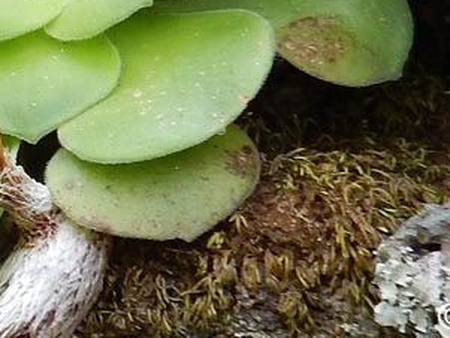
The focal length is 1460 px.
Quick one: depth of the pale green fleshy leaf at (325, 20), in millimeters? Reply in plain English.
From where the picture was taken, the pale green fleshy leaf at (325, 20) is about 309 millimeters away.
